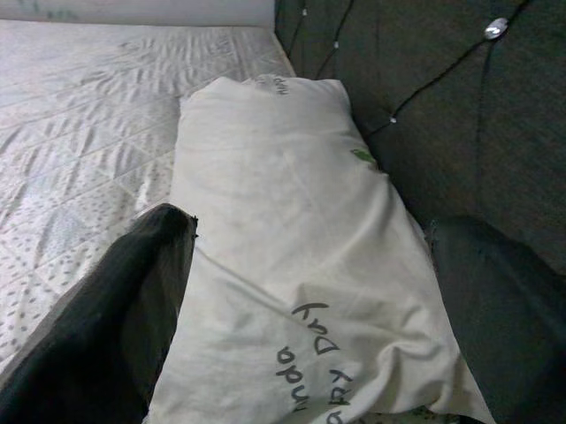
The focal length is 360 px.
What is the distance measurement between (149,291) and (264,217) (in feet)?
1.046

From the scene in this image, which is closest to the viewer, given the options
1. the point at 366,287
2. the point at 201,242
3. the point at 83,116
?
the point at 366,287

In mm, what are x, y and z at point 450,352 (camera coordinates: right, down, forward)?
(137, 117, 293)

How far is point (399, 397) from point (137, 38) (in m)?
1.225

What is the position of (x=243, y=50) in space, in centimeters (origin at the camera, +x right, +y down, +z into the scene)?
(-12.2, -49.4, 112.9)

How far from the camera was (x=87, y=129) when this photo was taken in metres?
0.764

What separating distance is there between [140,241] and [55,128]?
0.836 metres

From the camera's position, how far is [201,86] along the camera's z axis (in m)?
0.947

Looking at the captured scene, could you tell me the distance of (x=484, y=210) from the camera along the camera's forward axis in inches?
13.75

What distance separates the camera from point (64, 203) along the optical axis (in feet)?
1.969

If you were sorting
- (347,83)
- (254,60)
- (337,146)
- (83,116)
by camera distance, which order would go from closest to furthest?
(337,146) → (347,83) → (83,116) → (254,60)

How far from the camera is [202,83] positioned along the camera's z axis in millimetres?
959

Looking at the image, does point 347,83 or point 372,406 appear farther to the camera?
point 347,83

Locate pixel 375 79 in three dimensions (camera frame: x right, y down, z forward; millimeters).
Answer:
(143, -197, 553)

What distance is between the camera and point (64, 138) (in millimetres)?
733

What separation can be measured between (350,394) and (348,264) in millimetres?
118

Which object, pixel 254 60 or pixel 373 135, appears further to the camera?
pixel 254 60

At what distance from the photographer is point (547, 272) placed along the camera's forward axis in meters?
0.068

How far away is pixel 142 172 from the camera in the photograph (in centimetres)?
67.7

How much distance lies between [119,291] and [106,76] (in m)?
1.049

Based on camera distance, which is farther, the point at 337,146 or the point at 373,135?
the point at 373,135

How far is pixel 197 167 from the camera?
1.606 feet

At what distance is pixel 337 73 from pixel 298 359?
564 mm
